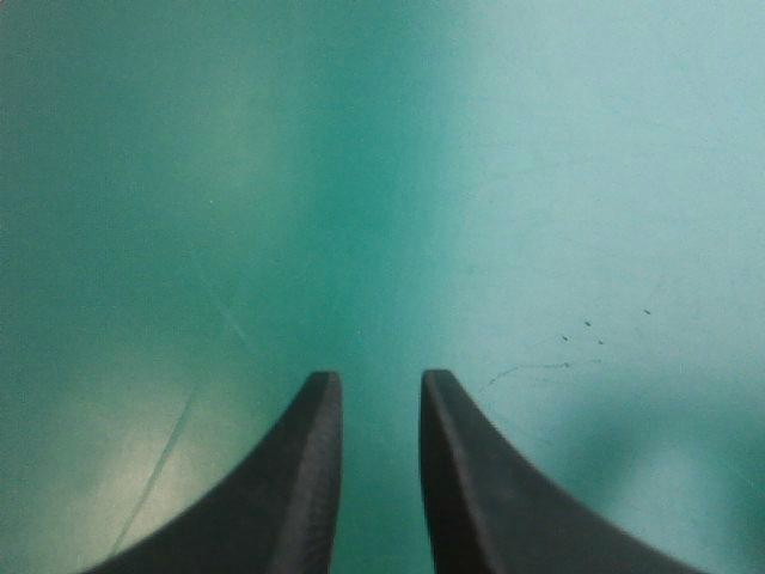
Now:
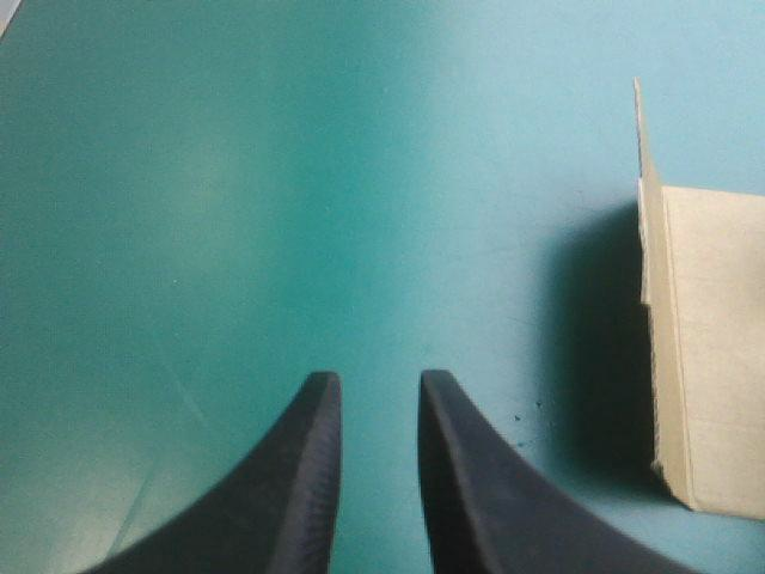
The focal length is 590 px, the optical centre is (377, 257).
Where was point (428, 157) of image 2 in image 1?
[472, 67]
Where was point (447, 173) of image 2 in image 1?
[493, 85]
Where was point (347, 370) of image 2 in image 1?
[387, 289]
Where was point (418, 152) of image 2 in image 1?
[462, 62]
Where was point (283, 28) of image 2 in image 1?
out of view
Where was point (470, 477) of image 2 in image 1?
on the gripper
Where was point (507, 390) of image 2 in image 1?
[554, 311]
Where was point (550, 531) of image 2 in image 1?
on the gripper
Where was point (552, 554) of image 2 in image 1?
on the gripper
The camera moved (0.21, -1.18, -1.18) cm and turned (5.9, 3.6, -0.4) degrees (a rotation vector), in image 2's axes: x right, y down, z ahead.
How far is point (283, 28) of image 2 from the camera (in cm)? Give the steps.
Same point in image 1: out of view, so can't triangulate
Depth ≈ 42.8 cm
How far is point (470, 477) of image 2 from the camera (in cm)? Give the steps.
Same point in image 1: it moves with the camera, so can't triangulate
Depth ≈ 7.8 cm
